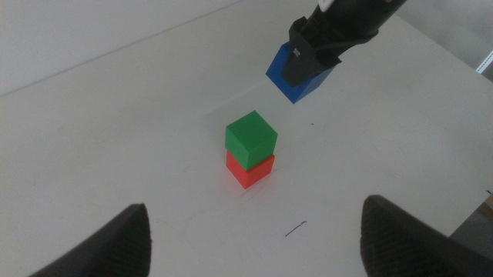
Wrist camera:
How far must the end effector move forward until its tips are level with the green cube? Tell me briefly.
Roughly 322 mm ahead of the tips.
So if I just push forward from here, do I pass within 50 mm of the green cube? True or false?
false
